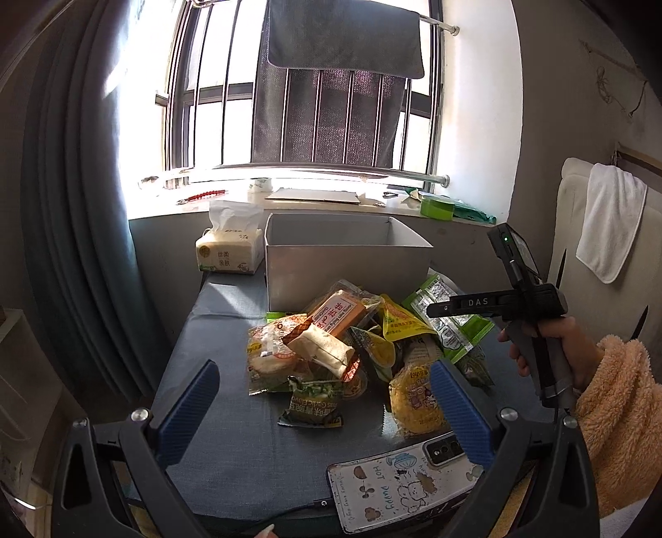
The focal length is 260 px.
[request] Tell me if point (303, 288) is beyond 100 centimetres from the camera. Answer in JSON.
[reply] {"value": false}
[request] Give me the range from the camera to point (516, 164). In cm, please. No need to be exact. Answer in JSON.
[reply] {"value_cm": 59}
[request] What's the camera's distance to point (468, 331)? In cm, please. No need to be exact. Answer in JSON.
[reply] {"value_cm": 29}
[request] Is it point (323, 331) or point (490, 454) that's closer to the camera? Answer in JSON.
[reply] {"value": "point (490, 454)"}
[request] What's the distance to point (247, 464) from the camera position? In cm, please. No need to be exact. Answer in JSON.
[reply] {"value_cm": 19}
